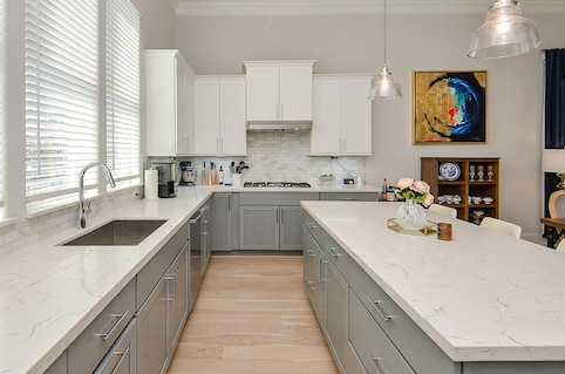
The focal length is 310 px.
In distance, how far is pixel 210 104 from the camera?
13.8ft

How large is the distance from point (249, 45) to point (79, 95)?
3140 millimetres

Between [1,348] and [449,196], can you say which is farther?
[449,196]

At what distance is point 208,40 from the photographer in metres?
4.43

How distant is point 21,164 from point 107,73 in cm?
123

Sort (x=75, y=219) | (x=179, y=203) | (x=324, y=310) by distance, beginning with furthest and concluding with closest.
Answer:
(x=179, y=203)
(x=324, y=310)
(x=75, y=219)

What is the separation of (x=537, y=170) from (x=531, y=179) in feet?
0.57

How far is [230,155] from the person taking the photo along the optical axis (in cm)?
438

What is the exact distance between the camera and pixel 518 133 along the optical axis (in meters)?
4.95

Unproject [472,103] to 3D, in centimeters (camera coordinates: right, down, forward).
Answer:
(277, -125, 481)

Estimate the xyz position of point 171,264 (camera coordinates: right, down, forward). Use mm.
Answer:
(-702, 479, 1922)

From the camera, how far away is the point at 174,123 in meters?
3.21

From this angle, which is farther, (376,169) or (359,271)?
(376,169)

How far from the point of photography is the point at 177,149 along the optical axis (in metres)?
3.30

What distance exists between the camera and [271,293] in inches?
122

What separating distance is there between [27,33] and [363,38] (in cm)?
435

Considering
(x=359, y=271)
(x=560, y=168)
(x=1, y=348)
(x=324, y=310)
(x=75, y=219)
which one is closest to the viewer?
(x=1, y=348)

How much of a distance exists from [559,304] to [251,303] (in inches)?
89.1

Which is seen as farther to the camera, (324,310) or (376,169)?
(376,169)

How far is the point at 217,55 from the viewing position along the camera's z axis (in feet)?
14.7

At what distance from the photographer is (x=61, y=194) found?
1.69 metres

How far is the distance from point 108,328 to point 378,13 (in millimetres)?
5086

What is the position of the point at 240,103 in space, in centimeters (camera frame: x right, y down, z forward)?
(-60, -118, 426)
